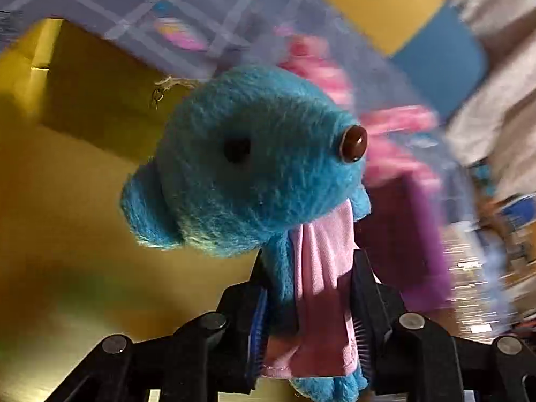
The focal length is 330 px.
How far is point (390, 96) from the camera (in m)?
0.87
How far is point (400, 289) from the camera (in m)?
0.21
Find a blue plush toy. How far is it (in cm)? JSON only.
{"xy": [257, 157], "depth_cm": 8.4}
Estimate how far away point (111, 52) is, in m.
0.20
